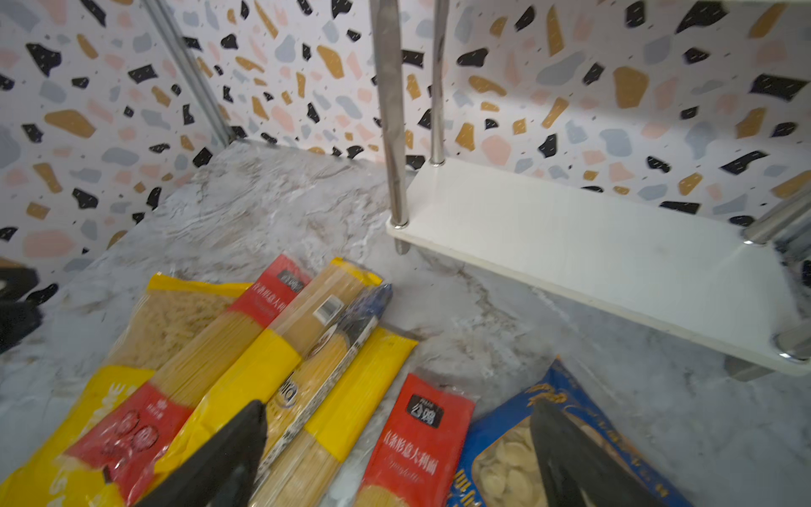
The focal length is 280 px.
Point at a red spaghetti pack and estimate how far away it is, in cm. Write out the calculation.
Position in the image: (418, 449)
Edge pixels: (379, 438), (456, 465)
Size in pixels = √((456 − 379)² + (465 − 438)²) = 82 px
Actual size ≈ 8.2 cm
Distance = focal length × actual size / size in pixels = 280 × 8.2 / 82 = 28.0 cm
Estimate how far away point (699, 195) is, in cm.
48.5
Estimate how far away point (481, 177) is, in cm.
49.9
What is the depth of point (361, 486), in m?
0.29
